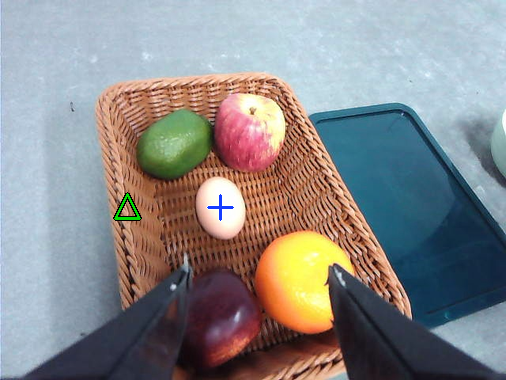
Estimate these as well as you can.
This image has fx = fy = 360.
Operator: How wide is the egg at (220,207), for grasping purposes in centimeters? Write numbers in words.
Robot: four centimetres
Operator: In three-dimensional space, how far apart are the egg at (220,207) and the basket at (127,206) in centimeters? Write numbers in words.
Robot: seven centimetres
